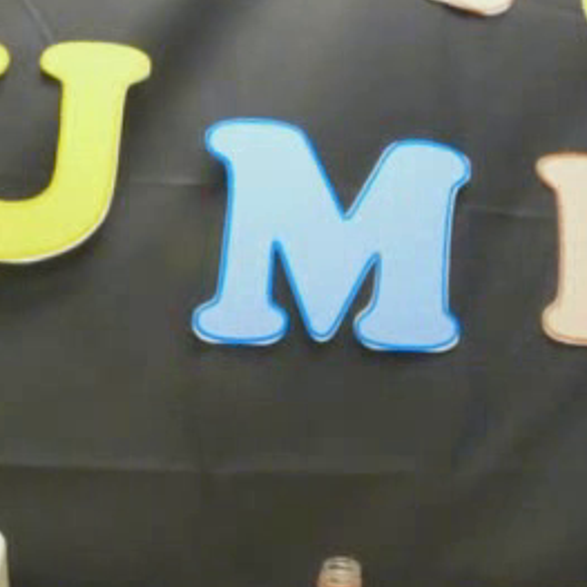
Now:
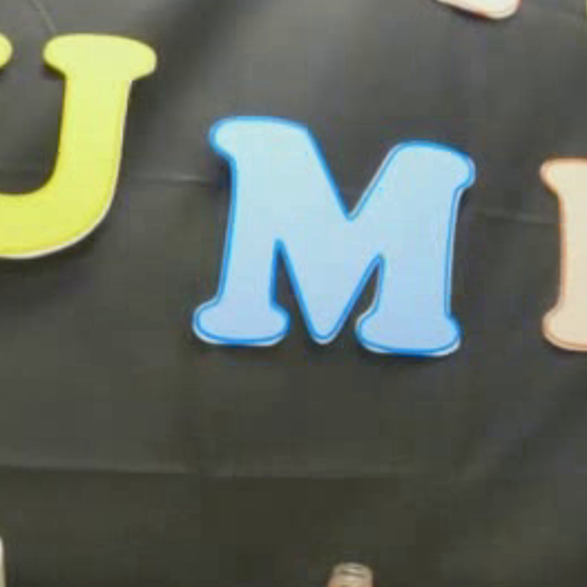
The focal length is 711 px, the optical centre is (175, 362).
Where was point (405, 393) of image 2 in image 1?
[404, 390]
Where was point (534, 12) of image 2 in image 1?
[528, 8]
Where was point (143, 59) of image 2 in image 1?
[138, 64]
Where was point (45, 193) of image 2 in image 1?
[45, 198]
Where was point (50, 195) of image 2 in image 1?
[49, 200]
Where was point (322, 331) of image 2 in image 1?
[321, 329]
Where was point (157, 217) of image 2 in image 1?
[155, 220]
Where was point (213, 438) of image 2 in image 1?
[214, 436]
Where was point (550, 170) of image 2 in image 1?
[546, 166]
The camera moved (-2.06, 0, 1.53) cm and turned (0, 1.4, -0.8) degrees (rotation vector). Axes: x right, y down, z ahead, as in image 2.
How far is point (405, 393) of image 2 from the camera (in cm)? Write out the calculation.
Match in image 1: (404, 390)
Lens distortion: too large to triangulate
Depth ~ 90.0 cm
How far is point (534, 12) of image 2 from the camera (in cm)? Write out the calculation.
Match in image 1: (528, 8)
Lens distortion: too large to triangulate
Depth ~ 81.2 cm
